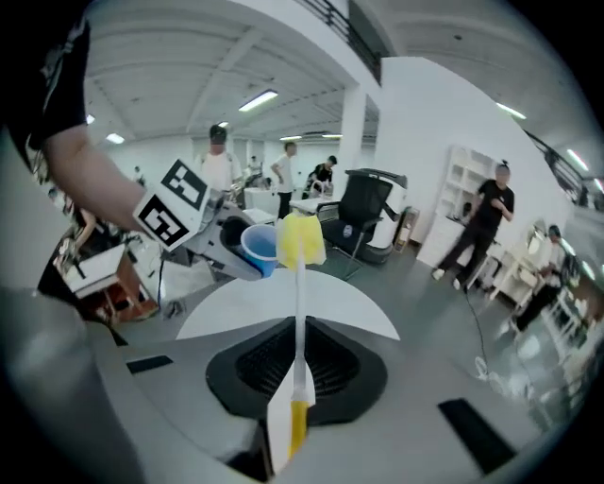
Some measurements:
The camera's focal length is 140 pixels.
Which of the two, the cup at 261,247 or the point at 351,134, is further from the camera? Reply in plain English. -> The point at 351,134, it's more distant.
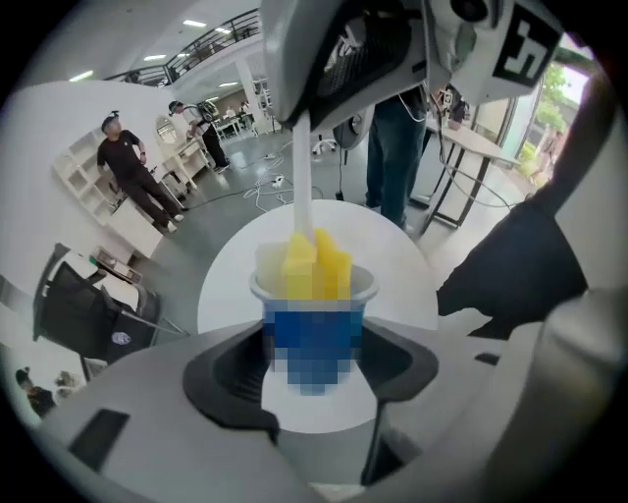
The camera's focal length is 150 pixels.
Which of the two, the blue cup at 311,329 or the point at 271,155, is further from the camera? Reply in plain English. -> The point at 271,155, it's more distant.
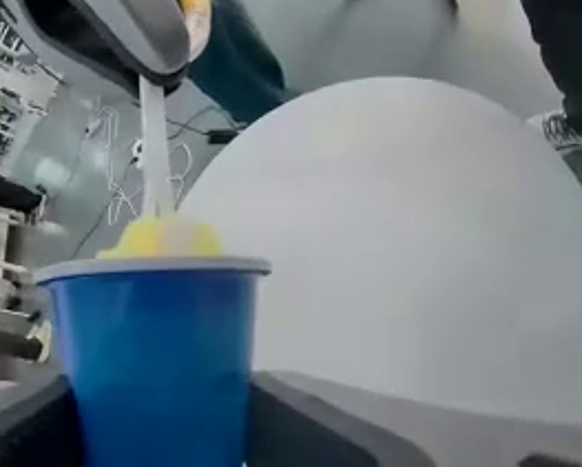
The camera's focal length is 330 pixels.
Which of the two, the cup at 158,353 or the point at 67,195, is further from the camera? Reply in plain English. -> The point at 67,195, it's more distant.
